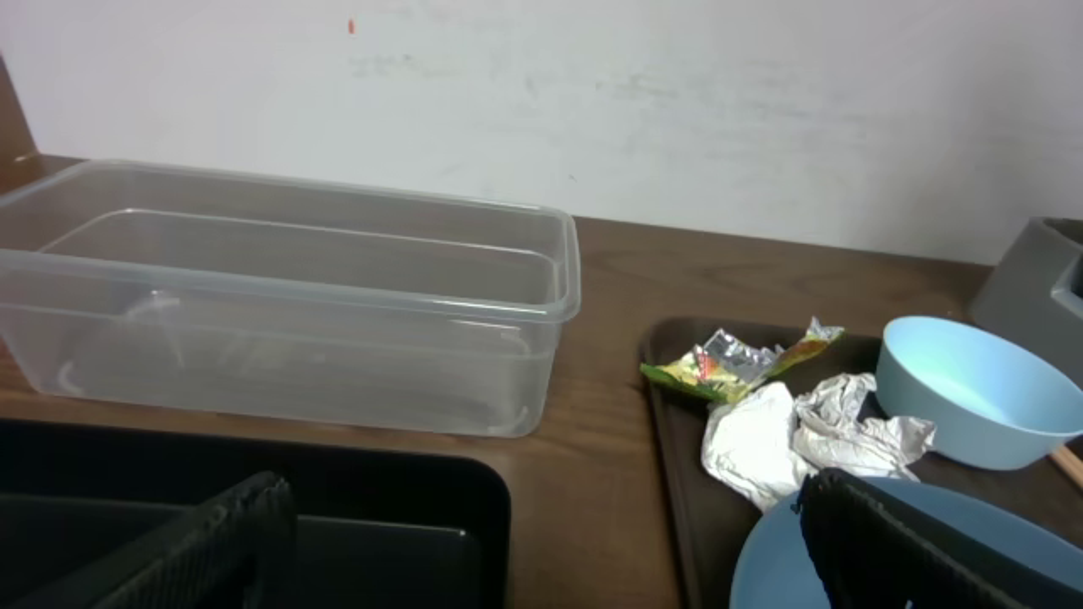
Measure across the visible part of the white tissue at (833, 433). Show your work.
Actual size ≈ 11.8 cm
Opposite edges: (703, 460), (908, 418)
Size in pixels = √((908 − 703)² + (460 − 418)²) = 209 px
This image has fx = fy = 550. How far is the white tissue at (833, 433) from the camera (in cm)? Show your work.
Depth = focal length × actual size / size in pixels = 550 × 11.8 / 209 = 31.1 cm
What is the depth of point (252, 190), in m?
0.370
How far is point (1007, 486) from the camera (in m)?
0.335
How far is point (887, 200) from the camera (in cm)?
59.7
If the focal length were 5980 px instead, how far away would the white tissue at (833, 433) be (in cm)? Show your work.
Depth = focal length × actual size / size in pixels = 5980 × 11.8 / 209 = 337.6 cm
